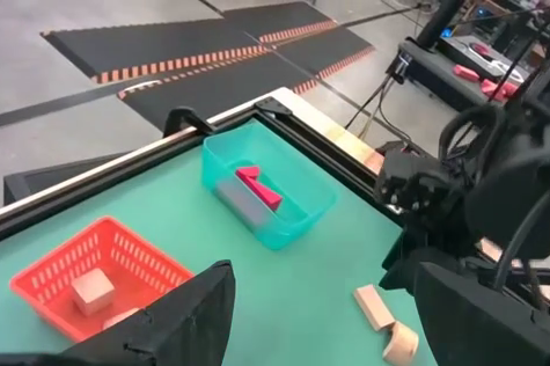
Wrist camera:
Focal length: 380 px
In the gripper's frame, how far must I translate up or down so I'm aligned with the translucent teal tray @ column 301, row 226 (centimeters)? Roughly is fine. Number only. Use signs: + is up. -14
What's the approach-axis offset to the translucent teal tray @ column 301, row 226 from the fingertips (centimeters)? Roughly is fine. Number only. 38
